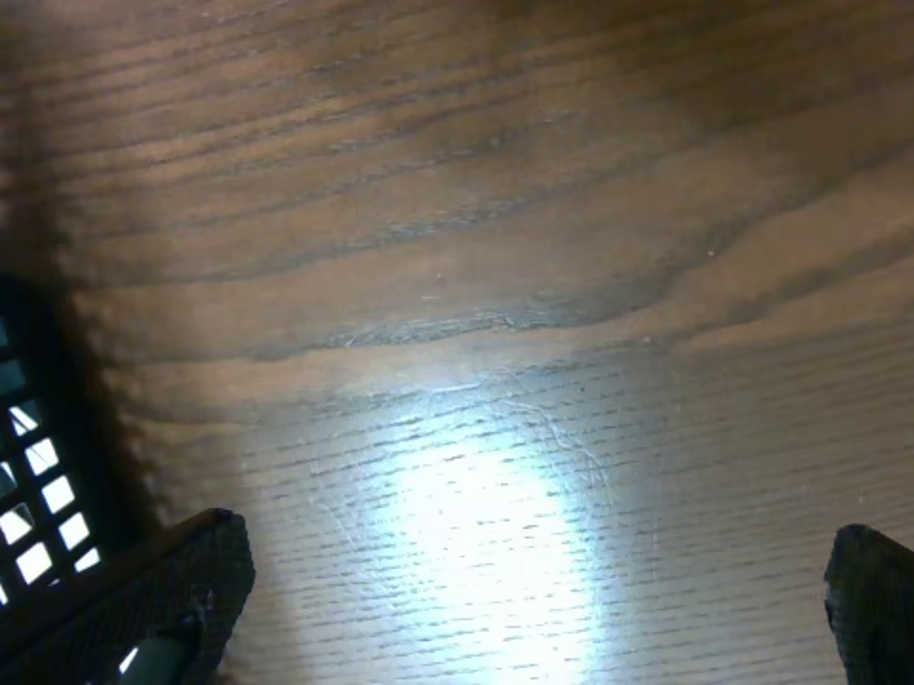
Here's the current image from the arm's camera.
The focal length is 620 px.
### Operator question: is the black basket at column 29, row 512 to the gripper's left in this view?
Yes.

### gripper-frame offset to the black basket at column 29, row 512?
Left by 13.8 centimeters / down by 4.2 centimeters / forward by 6.0 centimeters.

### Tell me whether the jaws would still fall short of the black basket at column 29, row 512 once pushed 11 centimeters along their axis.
No.

